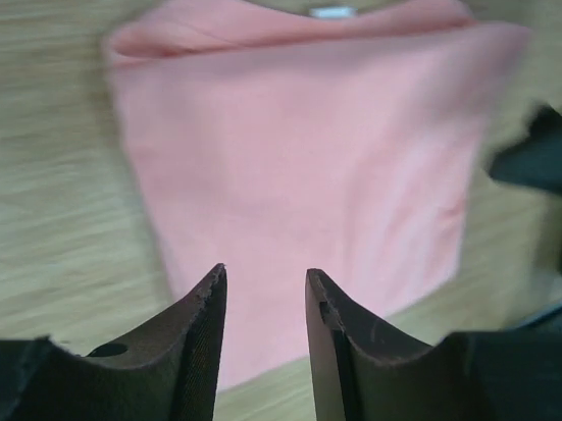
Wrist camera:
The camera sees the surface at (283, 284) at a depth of 256 millimetres.
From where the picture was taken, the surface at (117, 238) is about 222 millimetres away.
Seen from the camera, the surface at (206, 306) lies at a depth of 101 millimetres.
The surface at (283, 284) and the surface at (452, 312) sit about 248 millimetres from each other.
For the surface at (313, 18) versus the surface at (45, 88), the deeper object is the surface at (313, 18).
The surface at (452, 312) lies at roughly 417 millimetres from the camera.
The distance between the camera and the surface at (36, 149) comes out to 187 millimetres.
